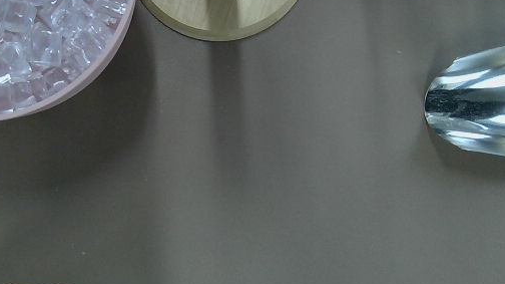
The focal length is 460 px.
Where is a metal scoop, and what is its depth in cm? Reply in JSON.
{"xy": [472, 98], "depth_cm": 35.4}
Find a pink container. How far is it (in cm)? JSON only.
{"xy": [6, 112], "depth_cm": 28.0}
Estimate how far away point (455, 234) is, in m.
0.36
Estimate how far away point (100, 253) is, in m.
0.37
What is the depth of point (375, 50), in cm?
37.4
